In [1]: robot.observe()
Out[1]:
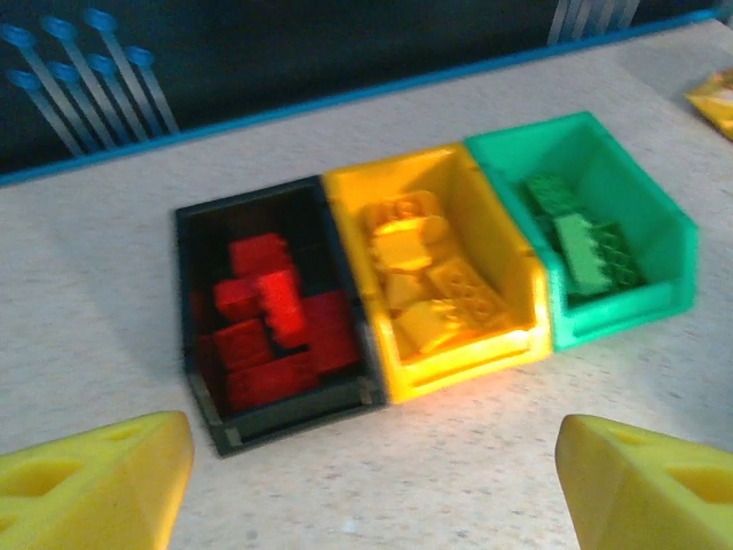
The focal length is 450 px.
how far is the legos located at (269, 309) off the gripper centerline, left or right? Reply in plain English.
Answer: Just about 3.0 inches left.
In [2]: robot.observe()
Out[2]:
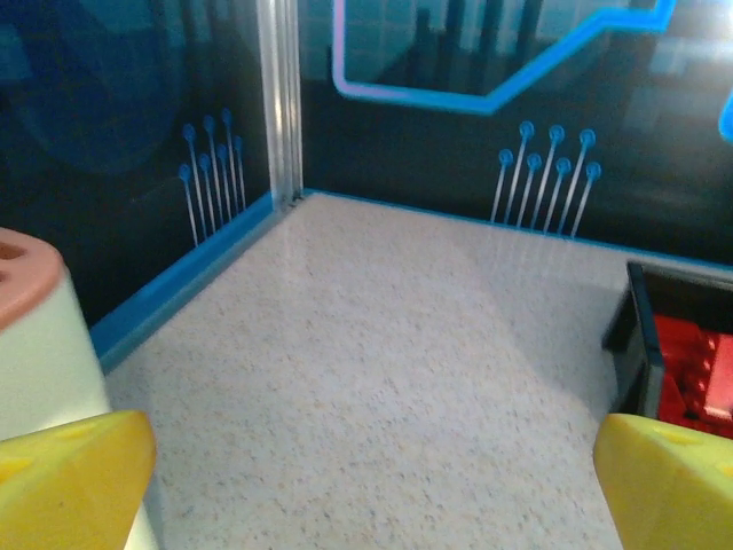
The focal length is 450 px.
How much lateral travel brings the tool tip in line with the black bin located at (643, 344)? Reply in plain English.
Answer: About 7.3 inches right.
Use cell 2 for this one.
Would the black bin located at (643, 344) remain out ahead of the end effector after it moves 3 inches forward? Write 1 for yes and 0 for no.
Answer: 1
